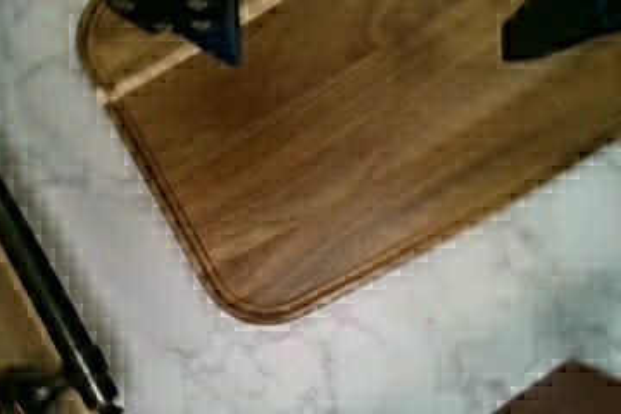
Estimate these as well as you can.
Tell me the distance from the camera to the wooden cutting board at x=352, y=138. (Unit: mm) Approx. 410 mm.
